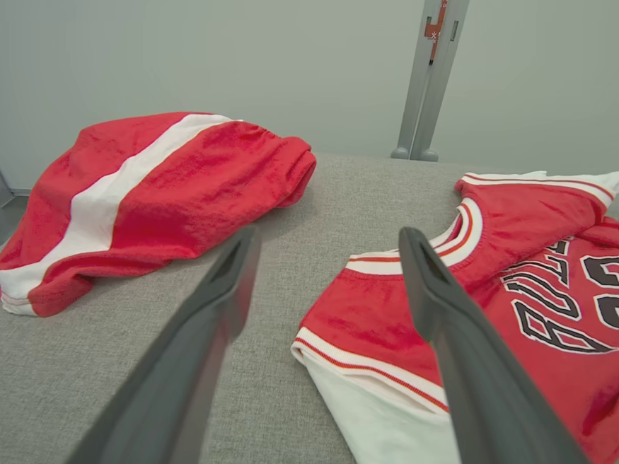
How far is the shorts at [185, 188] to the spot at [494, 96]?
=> 68.2 centimetres or so.
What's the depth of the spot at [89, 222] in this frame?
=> 27.4 centimetres or so.
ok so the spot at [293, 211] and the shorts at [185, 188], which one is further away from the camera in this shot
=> The spot at [293, 211], by depth.
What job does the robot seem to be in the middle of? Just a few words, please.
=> Handling or folding clothes
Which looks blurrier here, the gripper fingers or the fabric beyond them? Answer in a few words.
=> The gripper fingers
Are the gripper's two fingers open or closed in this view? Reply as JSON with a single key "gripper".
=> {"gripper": "open"}
